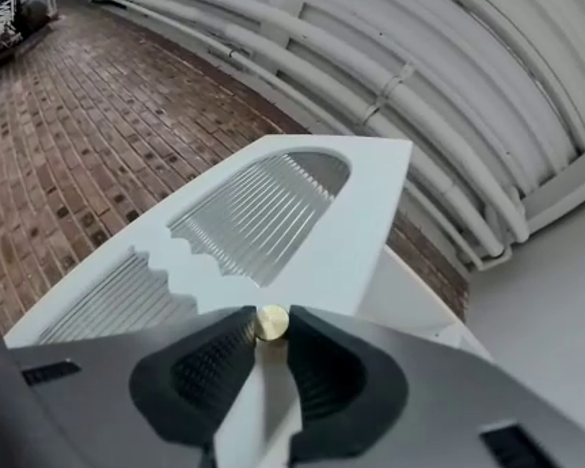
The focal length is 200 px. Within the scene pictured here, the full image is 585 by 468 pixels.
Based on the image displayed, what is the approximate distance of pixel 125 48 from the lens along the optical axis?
0.76 metres

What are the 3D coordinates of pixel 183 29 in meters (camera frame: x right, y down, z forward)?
(-0.669, -1.279, 0.804)

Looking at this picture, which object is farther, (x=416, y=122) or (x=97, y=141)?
(x=416, y=122)

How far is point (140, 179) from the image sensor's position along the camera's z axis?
0.57m

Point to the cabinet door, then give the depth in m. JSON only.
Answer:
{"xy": [356, 219], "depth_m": 0.180}

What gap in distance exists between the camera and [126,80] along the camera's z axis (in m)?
0.69

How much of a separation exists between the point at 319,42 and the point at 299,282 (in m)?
0.98

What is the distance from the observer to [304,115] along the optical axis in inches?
41.34

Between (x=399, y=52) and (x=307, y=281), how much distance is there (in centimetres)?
129.9

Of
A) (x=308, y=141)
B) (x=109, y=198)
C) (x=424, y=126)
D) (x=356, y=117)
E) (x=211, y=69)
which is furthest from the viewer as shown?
(x=211, y=69)

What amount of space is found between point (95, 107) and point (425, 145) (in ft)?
5.61

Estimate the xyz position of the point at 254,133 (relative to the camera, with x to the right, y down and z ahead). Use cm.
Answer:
(-17.4, -46.7, 87.2)

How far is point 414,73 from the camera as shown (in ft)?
2.72

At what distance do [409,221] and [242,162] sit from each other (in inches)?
41.62

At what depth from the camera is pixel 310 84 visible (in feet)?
2.68

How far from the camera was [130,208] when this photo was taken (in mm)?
532

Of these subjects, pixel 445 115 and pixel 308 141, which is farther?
pixel 445 115

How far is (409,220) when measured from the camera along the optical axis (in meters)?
1.09
